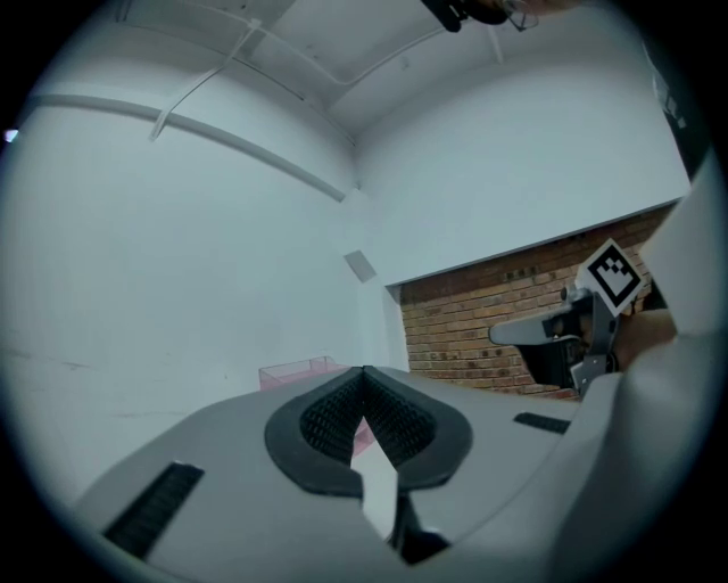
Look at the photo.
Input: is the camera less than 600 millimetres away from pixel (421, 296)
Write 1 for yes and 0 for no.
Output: 0
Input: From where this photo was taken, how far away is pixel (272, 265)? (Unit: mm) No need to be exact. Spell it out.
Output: Seven hundred thirty-one millimetres
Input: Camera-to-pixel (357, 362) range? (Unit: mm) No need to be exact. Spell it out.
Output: Nine hundred ninety-one millimetres
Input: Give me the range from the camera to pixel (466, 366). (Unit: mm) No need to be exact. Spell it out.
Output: Eight hundred sixty-three millimetres
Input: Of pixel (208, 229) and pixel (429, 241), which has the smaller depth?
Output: Pixel (208, 229)
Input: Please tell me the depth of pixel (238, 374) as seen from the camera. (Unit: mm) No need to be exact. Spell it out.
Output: Five hundred nineteen millimetres
